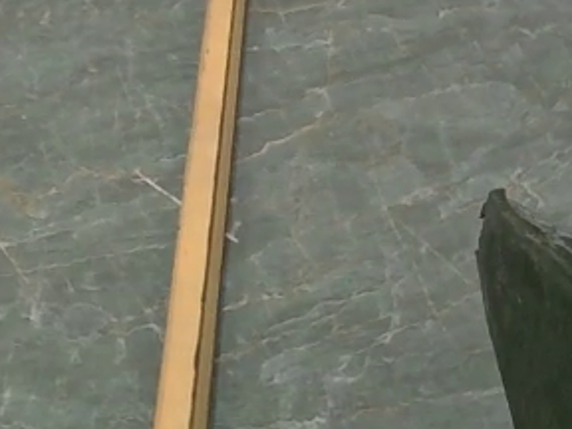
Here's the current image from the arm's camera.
Point (x=193, y=82) has a depth from the camera of 48 cm.
In camera coordinates, point (x=219, y=72) has a depth of 45 cm.
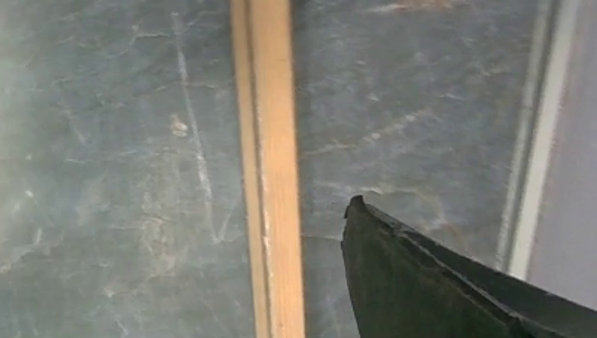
Point (x=469, y=274) has a depth from the camera of 11 cm.
In camera coordinates, point (x=298, y=247) has a depth of 29 cm.
